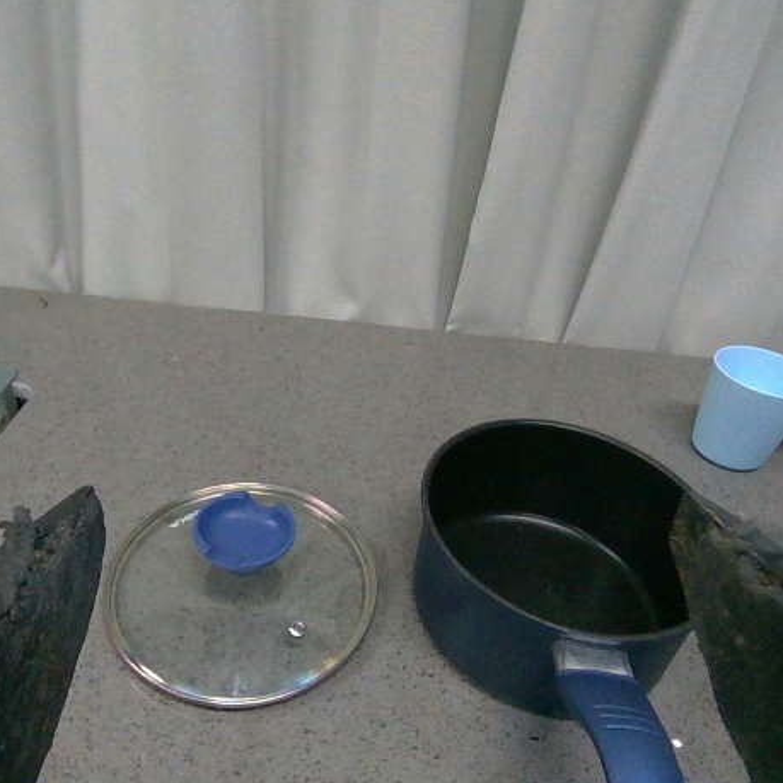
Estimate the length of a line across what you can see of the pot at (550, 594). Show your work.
Physical size ≈ 17.6 cm
Opposite edges: (547, 713), (556, 423)
Size in the image = sqrt((556 - 547)^2 + (713 - 423)^2) = 290 px
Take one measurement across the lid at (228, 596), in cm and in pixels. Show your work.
Physical size ≈ 16.4 cm
Opposite edges: (108, 596), (376, 596)
Size in the image = 376 - 108 = 268 px
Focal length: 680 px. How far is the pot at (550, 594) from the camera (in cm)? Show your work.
Depth = focal length * physical size / size in the image = 680 * 17.6 / 290 = 41.3 cm
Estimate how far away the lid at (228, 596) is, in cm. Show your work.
Depth = focal length * physical size / size in the image = 680 * 16.4 / 268 = 41.6 cm
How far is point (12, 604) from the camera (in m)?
0.073
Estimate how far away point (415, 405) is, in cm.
61.4
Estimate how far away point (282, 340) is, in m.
0.693
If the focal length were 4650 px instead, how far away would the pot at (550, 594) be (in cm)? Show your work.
Depth = focal length * physical size / size in the image = 4650 * 17.6 / 290 = 282.2 cm
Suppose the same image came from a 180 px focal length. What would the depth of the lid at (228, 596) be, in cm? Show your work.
Depth = focal length * physical size / size in the image = 180 * 16.4 / 268 = 11.0 cm
